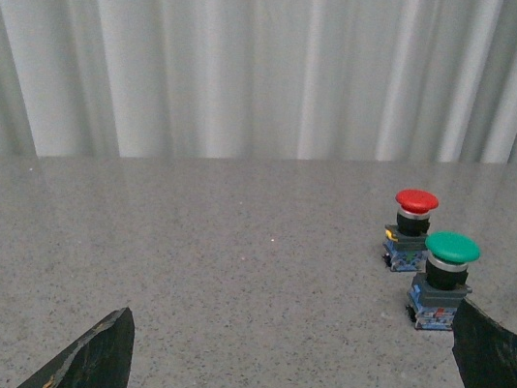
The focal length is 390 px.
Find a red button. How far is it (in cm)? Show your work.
Location: (418, 201)
Edges: (398, 201), (438, 201)
Span in pixels = 438 - 398 = 40 px
Actual span: about 3.6 cm
Depth = focal length * actual span / span in pixels = 390 * 3.6 / 40 = 35.1 cm
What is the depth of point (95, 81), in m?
0.641
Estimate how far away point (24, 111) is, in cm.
66.3
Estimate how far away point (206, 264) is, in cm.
39.2
